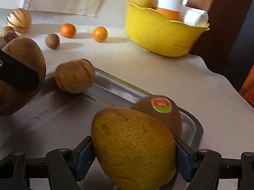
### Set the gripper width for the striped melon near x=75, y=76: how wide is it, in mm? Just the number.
50

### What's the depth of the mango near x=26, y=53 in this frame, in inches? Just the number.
6.0

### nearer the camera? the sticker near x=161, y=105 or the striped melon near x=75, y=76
sticker

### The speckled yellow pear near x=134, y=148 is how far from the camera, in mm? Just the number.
110

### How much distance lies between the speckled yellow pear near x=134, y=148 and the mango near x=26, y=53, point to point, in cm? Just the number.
11.8

